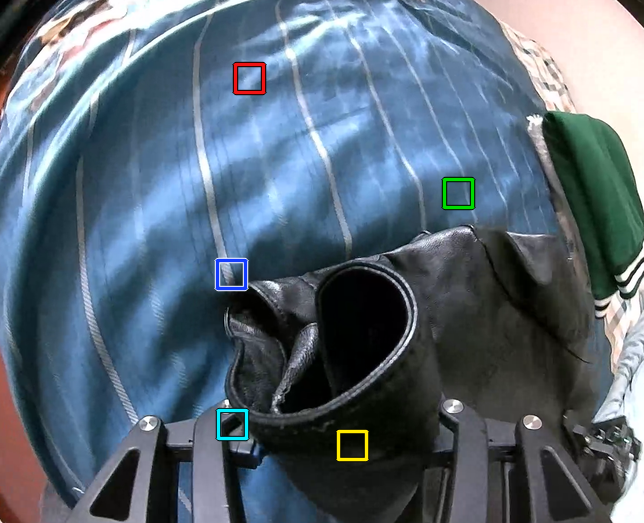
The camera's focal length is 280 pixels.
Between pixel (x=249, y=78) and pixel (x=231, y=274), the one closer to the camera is pixel (x=231, y=274).
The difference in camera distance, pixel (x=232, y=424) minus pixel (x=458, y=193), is -17 centimeters.
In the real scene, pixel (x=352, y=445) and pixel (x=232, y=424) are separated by 4 centimeters, point to point.
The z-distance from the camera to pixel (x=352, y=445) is 6 centimeters.
